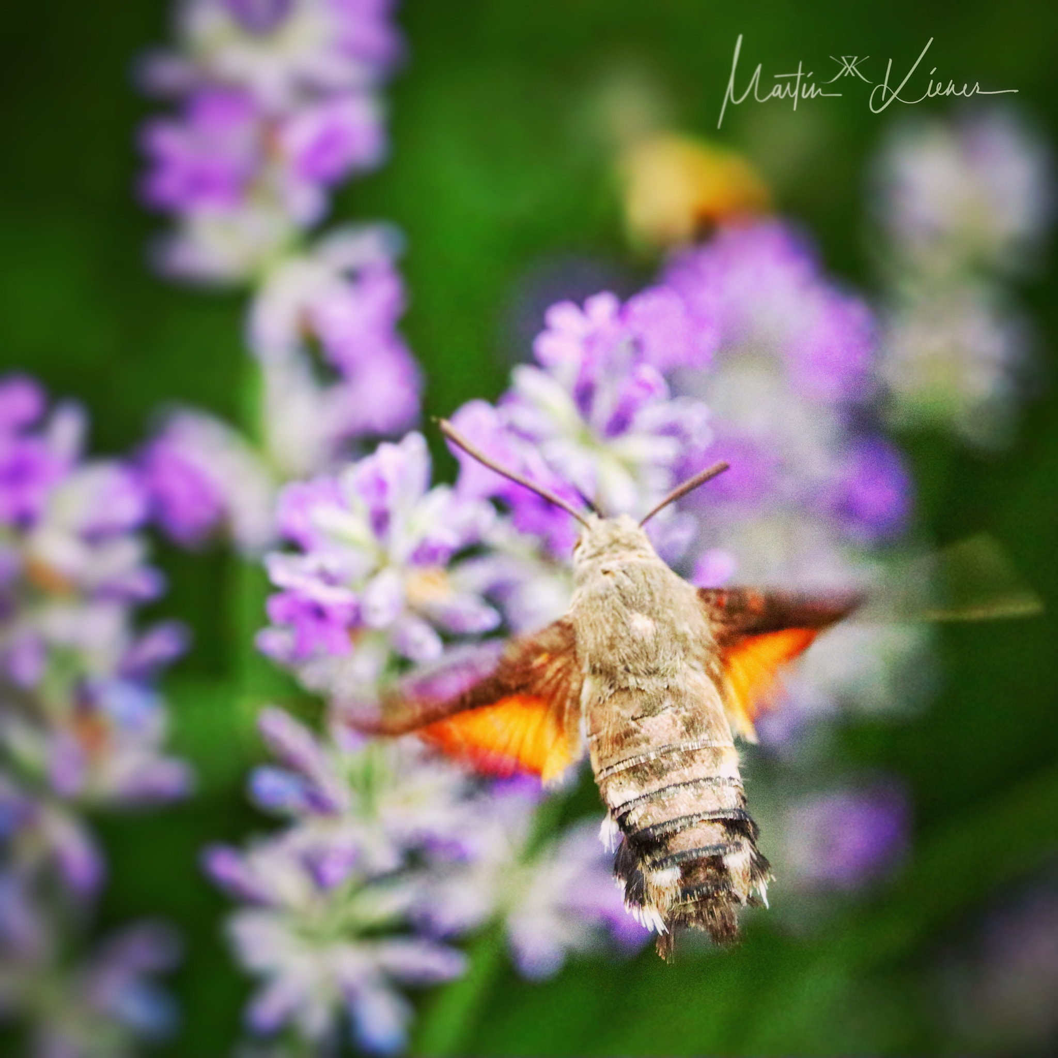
Input: The lavender flower at column 797, row 454 — how wide is it in reality, in centimetres?
Output: 1.9cm
Input: Along whichever side is longest, how long is the hummingbird hawk-moth at column 637, row 714, in centimetres?
Output: 4.6cm
Input: Out of the lavender flower at column 797, row 454 and the hummingbird hawk-moth at column 637, row 714, which is closer in?
Output: The hummingbird hawk-moth
Input: How long does the lavender flower at column 797, row 454 measure from end to end, in centimetres?
Output: 4.7cm
